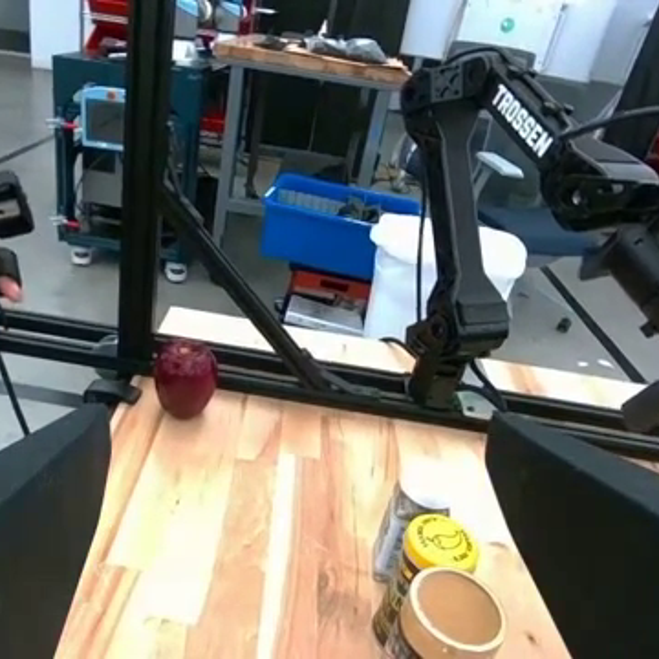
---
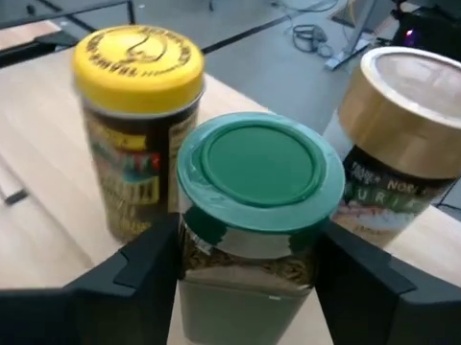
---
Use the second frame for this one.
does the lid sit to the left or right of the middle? left
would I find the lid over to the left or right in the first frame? right
